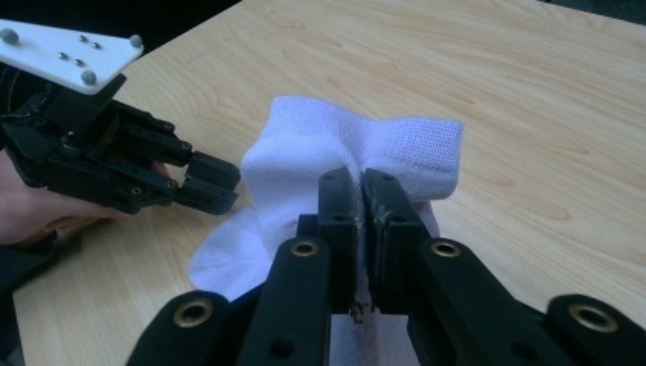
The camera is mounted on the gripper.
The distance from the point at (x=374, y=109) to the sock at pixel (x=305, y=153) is 23.7 centimetres.
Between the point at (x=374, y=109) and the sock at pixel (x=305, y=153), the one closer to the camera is the sock at pixel (x=305, y=153).
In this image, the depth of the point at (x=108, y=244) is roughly 28.7 centimetres.
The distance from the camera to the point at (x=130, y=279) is 26.3 centimetres.
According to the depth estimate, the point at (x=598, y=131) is 26.8 centimetres from the camera.
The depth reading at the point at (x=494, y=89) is 31.5 centimetres.
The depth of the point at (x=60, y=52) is 17.3 centimetres.
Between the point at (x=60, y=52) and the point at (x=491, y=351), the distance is 22.5 centimetres.
